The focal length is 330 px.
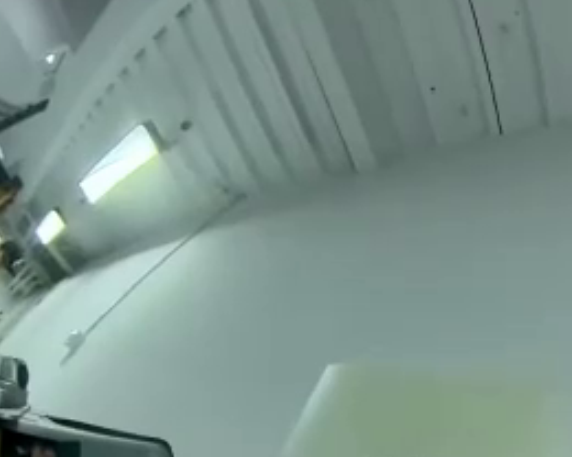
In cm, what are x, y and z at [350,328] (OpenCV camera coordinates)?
(10.9, 17.7, 56.6)

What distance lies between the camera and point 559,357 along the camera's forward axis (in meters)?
0.296

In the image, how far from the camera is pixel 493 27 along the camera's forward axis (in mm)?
1051

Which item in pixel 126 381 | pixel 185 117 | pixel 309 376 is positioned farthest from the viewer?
pixel 185 117

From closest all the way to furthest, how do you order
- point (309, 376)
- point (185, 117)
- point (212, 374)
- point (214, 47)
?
point (309, 376), point (212, 374), point (214, 47), point (185, 117)

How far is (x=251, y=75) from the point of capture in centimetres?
173.0

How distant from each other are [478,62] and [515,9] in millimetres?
255

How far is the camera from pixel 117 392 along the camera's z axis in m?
0.816

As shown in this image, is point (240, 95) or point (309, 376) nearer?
point (309, 376)

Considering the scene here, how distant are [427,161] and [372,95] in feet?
1.276

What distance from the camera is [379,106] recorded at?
1.403 meters

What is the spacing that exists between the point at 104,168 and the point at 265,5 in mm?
1475

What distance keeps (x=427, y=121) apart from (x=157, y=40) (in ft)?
5.566

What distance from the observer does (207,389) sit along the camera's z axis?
623 millimetres

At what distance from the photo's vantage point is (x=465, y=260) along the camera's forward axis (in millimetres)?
570

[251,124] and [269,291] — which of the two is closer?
[269,291]

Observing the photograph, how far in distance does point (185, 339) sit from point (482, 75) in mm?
1412

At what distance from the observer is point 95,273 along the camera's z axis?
276.7 centimetres

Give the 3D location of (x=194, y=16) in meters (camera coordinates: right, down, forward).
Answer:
(-0.549, -1.149, 1.790)

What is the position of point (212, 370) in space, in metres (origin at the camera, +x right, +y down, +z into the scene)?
(-0.165, 0.286, 0.677)

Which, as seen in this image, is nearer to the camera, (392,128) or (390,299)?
(390,299)

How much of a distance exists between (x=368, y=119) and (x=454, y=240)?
0.850 metres

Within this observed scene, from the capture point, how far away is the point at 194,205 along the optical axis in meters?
2.482
